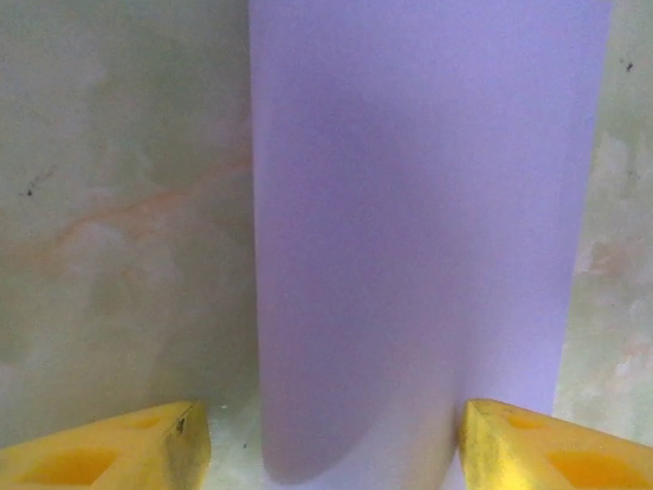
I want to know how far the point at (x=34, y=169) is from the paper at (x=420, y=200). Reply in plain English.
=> Straight line: 7.0 cm.
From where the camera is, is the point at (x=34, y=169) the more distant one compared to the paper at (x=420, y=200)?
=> no
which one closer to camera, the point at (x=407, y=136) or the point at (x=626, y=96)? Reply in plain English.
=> the point at (x=407, y=136)
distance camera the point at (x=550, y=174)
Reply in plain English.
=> Close to 11.3 cm.
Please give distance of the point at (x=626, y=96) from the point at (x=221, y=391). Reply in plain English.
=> 12.4 cm or so.
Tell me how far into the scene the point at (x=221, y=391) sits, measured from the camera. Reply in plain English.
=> Estimated at 9.3 cm.
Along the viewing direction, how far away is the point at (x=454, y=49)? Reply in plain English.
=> Somewhere near 9.3 cm.
